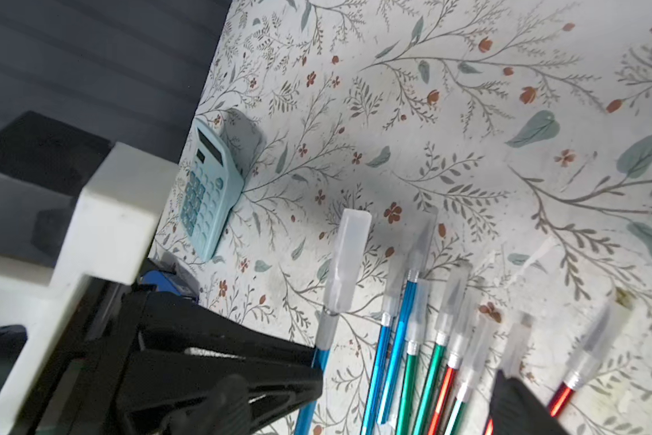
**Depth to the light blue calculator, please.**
approx. 0.468 m

